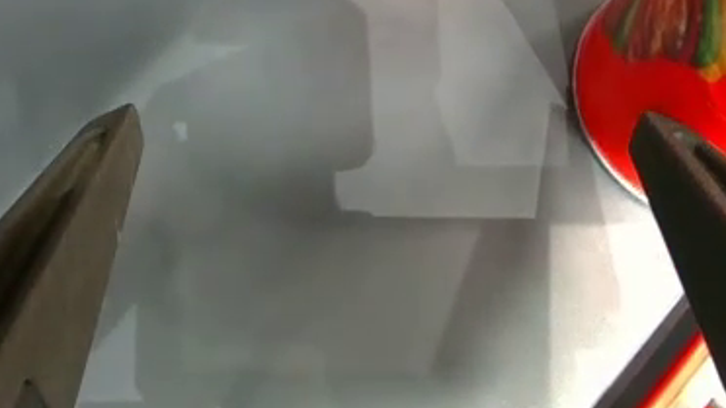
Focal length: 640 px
sensor-to-point (301,16) distance - 16.4 cm
point (373,254) depth value - 15.3 cm
point (168,391) camera depth - 15.0 cm
point (248,123) depth value - 16.0 cm
point (55,6) depth estimate - 16.7 cm
camera range to point (283,407) - 14.8 cm
